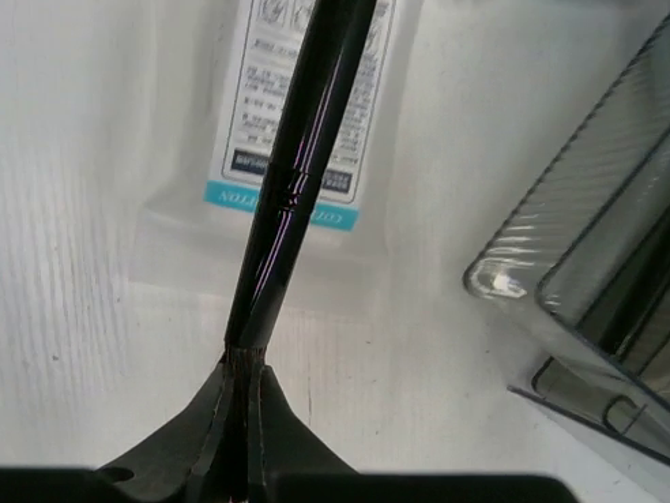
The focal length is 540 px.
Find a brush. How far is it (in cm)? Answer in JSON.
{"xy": [323, 79], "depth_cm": 12.1}
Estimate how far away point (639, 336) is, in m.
0.212
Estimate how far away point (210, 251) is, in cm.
23.0
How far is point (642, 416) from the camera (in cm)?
19.3
